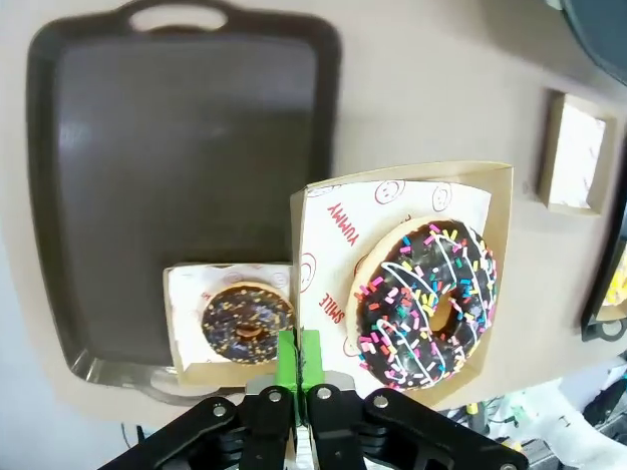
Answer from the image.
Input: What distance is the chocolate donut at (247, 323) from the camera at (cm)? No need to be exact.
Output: 34 centimeters
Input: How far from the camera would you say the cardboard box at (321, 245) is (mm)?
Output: 146 millimeters
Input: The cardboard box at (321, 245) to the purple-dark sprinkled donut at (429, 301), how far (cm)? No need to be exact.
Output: 6 centimeters
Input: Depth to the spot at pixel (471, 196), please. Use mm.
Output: 177 millimeters
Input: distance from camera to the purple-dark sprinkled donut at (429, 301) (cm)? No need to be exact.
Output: 16 centimeters
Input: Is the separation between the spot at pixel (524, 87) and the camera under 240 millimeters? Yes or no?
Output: no
